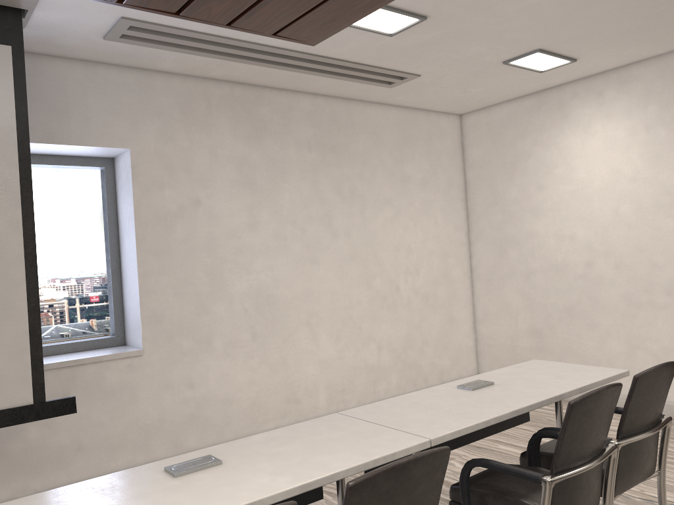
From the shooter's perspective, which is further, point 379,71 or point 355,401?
point 355,401

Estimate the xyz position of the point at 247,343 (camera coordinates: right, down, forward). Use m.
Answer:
(-0.71, 0.72, 4.62)

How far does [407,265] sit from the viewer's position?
5.72 metres

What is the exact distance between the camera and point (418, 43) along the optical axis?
4056mm

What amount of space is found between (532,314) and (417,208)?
1529 millimetres

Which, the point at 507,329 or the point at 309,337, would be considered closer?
the point at 309,337

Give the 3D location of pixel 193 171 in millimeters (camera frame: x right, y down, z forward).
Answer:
(-1086, -611, 4409)

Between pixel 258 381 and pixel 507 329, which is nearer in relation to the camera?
pixel 258 381

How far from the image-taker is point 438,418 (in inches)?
95.4

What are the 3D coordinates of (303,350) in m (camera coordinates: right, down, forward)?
(-0.28, 0.83, 4.94)

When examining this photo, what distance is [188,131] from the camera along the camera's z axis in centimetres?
440

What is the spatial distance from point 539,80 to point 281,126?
91.6 inches

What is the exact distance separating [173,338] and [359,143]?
96.7 inches

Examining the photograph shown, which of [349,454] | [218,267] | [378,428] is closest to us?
[349,454]

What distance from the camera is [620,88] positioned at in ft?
16.2

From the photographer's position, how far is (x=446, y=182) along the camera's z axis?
613 cm

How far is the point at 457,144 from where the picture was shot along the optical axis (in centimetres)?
626

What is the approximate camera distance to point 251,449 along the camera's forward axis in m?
2.18

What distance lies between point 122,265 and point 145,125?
106 centimetres

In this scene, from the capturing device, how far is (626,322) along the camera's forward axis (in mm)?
4993

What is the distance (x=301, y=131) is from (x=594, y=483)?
3.61 meters

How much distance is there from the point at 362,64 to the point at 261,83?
34.1 inches

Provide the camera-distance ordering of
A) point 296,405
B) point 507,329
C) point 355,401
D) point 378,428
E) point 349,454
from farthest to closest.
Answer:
1. point 507,329
2. point 355,401
3. point 296,405
4. point 378,428
5. point 349,454
